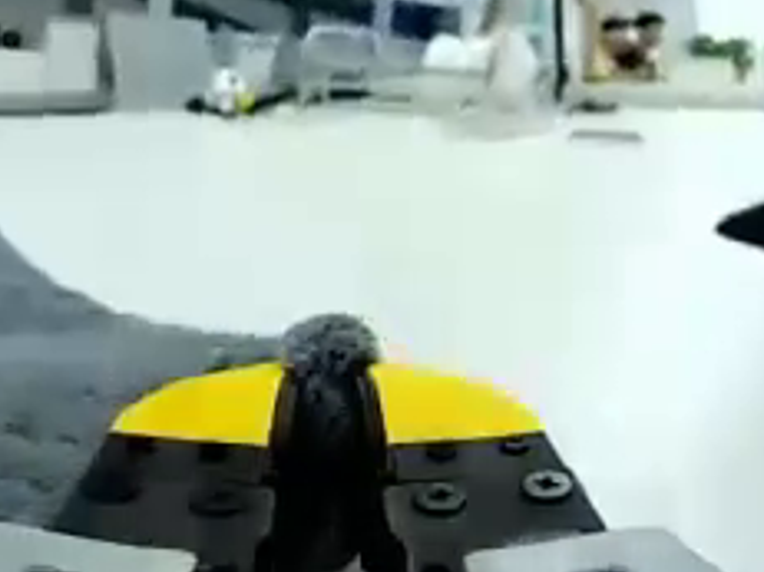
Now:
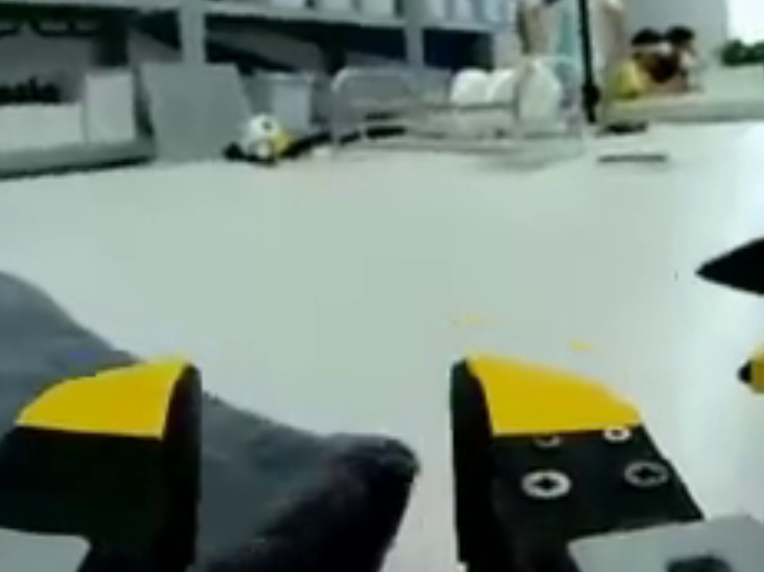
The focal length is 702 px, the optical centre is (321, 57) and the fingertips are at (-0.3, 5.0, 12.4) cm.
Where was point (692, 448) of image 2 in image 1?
[651, 442]
